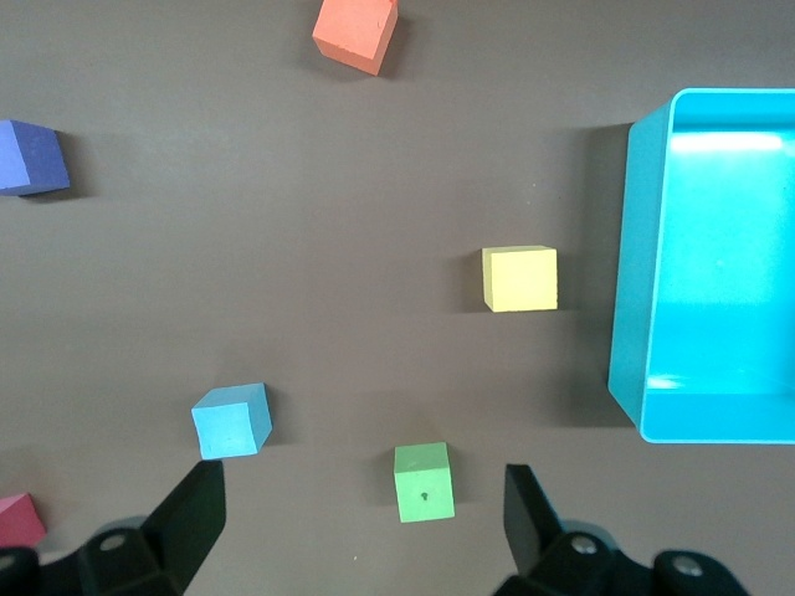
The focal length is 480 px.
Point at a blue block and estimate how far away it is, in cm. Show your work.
Location: (232, 415)
Opposite edges: (196, 426), (270, 417)
Apparent size = sqrt((270 - 196)^2 + (426 - 417)^2) = 75 px
Physical size: about 7.9 cm
Depth = focal length * physical size / apparent size = 480 * 7.9 / 75 = 50.6 cm
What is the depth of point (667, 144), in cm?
40.1
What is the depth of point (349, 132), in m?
0.503
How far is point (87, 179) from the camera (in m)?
0.517
